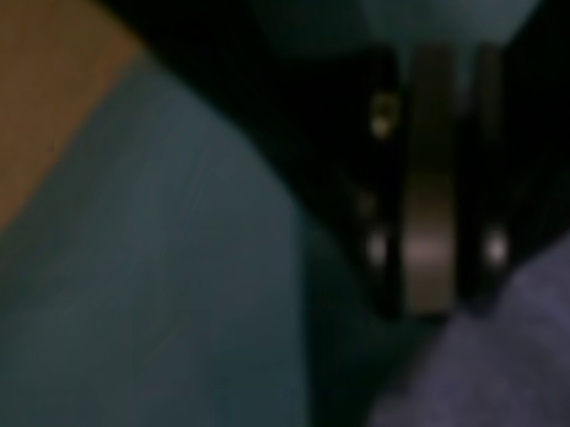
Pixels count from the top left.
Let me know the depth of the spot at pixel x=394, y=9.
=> About 6.9 in from the camera.
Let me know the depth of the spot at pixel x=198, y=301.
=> About 5.4 in from the camera.
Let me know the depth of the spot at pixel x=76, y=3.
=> About 39.2 in from the camera.
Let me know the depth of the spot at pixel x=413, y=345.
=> About 5.9 in from the camera.
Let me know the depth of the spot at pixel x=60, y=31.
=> About 38.5 in from the camera.
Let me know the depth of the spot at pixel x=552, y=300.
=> About 6.4 in from the camera.
